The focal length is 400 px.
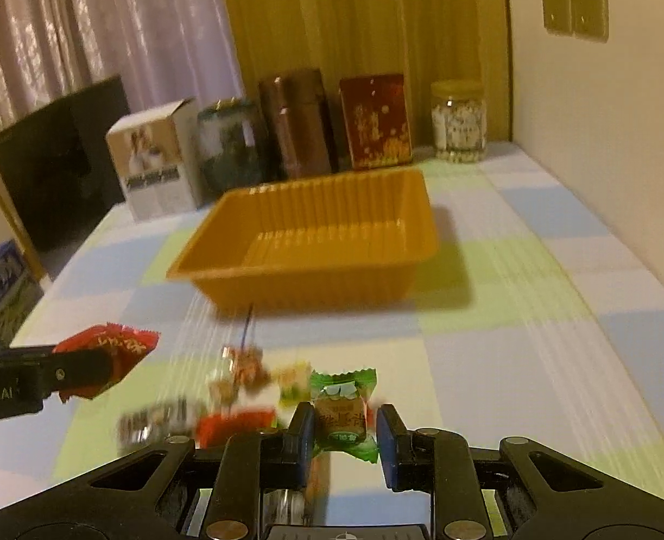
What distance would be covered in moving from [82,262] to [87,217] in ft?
1.161

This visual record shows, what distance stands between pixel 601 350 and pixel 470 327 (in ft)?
0.413

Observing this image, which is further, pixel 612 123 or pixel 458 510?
pixel 612 123

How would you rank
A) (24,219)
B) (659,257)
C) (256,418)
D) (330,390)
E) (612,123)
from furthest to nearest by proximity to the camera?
(24,219)
(612,123)
(659,257)
(256,418)
(330,390)

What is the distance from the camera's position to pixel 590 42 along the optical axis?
1.302ft

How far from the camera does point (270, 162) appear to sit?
0.697m

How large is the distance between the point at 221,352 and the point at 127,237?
39.7cm

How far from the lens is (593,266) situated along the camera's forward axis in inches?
15.45

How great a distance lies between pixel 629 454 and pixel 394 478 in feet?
0.817

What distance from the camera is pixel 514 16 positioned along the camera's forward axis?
23.10 inches

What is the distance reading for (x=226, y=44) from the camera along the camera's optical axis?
1.321m

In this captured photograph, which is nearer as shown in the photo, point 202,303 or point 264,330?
point 264,330

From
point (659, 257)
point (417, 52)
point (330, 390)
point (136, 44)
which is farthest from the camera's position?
point (136, 44)

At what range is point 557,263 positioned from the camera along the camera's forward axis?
16.07 inches

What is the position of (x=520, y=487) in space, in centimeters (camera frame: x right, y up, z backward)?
(3.7, -4.1, -6.5)

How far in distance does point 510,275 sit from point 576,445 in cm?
20.9

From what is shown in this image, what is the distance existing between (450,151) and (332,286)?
0.410 metres

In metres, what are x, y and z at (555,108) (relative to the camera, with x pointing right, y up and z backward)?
(0.351, 0.269, -0.544)

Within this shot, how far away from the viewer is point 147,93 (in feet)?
4.673

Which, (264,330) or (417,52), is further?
(417,52)

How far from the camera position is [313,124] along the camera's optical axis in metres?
0.646

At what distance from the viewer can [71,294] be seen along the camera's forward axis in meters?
0.528

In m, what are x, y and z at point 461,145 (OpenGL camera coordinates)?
(0.218, 0.218, -0.653)
